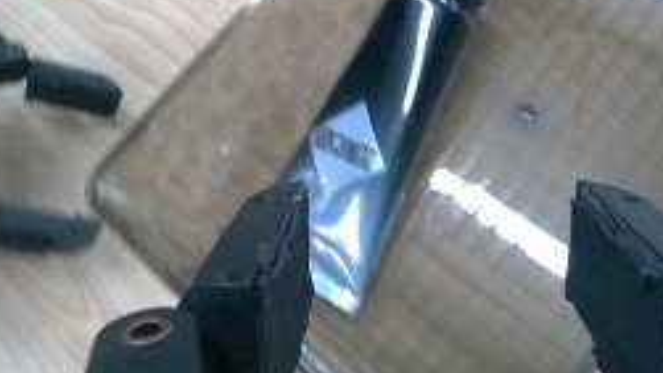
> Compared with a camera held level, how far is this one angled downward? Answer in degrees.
59°
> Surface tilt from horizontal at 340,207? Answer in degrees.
16°
